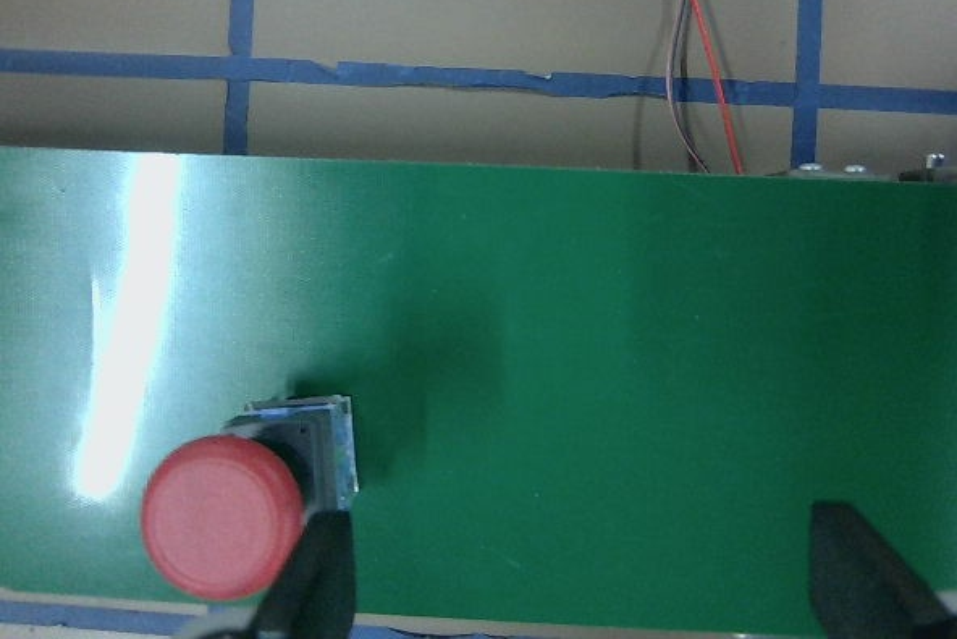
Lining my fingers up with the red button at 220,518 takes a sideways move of 3.6 in left.
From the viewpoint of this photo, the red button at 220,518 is 7.8 in away.
